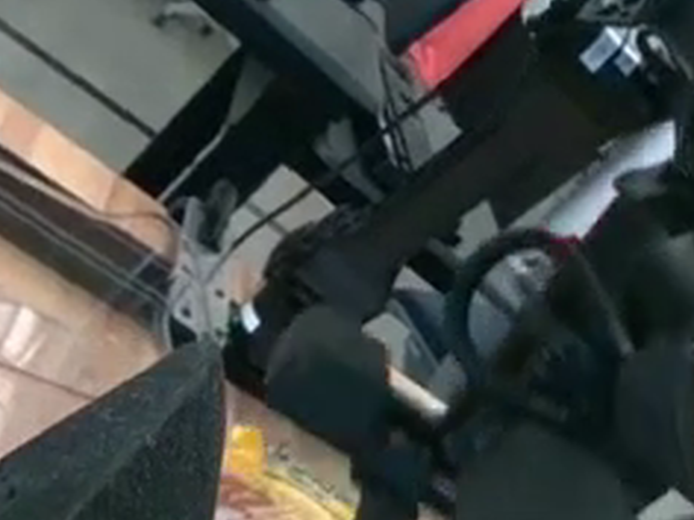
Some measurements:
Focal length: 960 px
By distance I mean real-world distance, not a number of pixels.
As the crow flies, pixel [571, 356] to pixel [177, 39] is 346.8cm.
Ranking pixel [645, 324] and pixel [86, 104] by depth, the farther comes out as pixel [86, 104].
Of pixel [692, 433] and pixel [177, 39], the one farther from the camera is pixel [177, 39].
